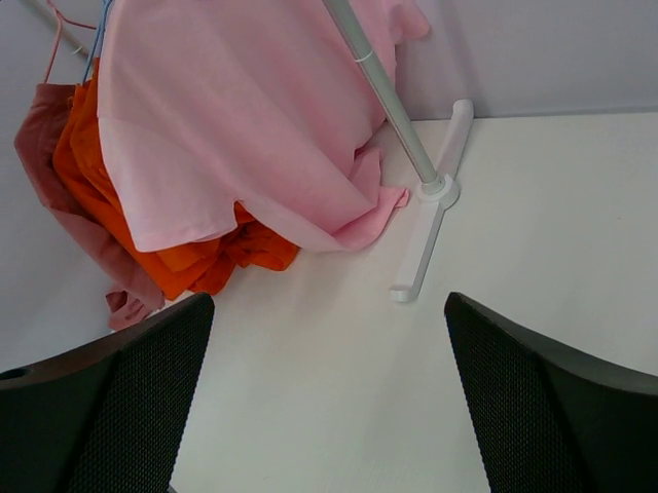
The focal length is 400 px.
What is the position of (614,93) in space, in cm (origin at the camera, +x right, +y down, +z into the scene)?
(38.4, -21.3, 54.4)

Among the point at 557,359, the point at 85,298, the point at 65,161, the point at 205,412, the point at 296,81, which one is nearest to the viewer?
the point at 557,359

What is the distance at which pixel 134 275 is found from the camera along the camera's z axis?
53.4cm

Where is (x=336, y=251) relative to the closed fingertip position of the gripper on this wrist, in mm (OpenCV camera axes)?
(6, -14, 504)

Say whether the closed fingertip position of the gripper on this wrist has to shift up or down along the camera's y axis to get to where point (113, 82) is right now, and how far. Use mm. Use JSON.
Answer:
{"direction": "up", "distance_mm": 163}

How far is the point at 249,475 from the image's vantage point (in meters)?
0.512

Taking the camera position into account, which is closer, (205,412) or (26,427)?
(26,427)

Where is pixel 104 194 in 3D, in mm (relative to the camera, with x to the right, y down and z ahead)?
(-279, -67, 485)

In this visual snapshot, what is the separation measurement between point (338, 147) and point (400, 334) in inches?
11.79

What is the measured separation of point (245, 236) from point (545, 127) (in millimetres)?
508

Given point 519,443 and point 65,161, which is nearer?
point 519,443

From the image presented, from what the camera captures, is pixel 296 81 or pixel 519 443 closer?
pixel 519 443

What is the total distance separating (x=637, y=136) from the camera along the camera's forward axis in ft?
1.670

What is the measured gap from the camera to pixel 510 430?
9.7cm

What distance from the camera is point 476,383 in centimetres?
12.0

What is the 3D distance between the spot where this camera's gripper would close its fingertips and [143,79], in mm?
326

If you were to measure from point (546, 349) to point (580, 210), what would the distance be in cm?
48.1

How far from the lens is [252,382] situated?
0.592 metres

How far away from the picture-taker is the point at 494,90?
627 mm

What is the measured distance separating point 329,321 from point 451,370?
0.190 m

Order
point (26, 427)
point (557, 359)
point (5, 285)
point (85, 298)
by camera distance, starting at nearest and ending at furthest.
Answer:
point (26, 427), point (557, 359), point (5, 285), point (85, 298)

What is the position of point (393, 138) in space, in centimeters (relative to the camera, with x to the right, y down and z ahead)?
(11.0, -20.6, 74.2)

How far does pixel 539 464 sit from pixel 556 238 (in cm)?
46.6

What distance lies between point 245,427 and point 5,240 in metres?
0.534

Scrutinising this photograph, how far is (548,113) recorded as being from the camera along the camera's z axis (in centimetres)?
61.0

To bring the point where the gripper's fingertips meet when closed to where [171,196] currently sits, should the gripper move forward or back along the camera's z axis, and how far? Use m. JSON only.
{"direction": "forward", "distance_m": 0.246}

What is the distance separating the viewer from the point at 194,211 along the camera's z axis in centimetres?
41.0
